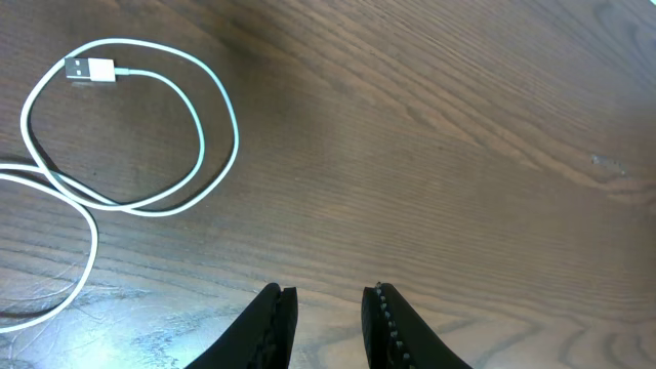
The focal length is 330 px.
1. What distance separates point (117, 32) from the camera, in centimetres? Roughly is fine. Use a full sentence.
The camera sees point (117, 32) at a depth of 22 centimetres.
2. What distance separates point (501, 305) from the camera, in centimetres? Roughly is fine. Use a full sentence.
The camera sees point (501, 305) at a depth of 36 centimetres.
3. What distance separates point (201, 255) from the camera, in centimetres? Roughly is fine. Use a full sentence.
The camera sees point (201, 255) at a depth of 23 centimetres.
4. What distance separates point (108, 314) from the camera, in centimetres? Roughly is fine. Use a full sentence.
The camera sees point (108, 314) at a depth of 21 centimetres.
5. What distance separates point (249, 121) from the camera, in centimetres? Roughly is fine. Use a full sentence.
The camera sees point (249, 121) at a depth of 25 centimetres.
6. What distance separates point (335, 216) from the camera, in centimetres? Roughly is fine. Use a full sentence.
The camera sees point (335, 216) at a depth of 28 centimetres.
